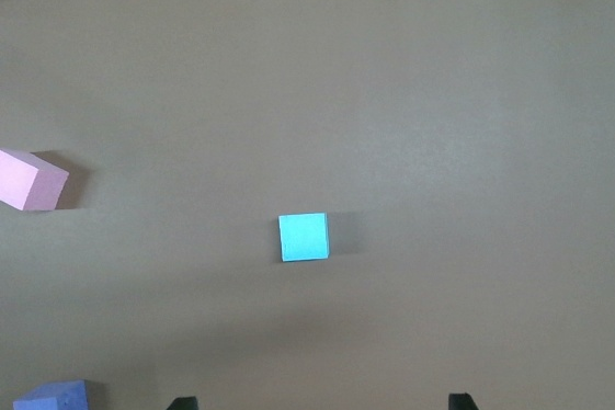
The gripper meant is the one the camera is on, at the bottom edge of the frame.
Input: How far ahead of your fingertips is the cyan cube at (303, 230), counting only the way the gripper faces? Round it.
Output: 39 cm forward.
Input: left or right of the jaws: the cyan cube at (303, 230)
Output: Should be left.
